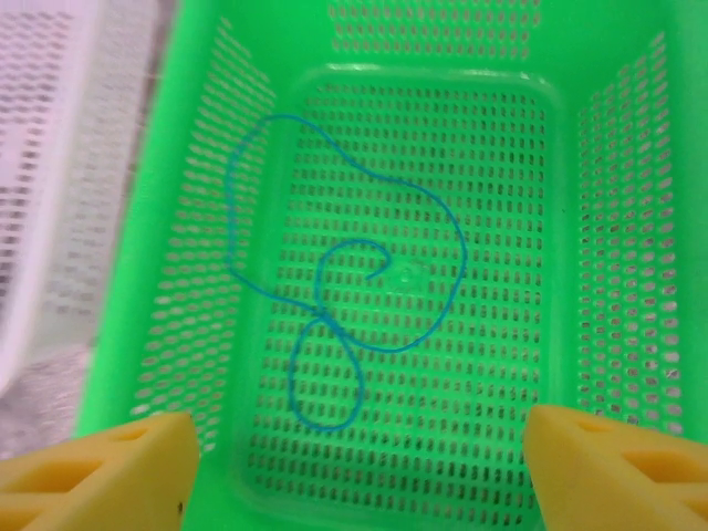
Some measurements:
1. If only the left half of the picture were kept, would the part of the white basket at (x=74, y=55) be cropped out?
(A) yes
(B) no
B
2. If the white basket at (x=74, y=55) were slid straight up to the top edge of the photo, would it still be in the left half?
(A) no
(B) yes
B
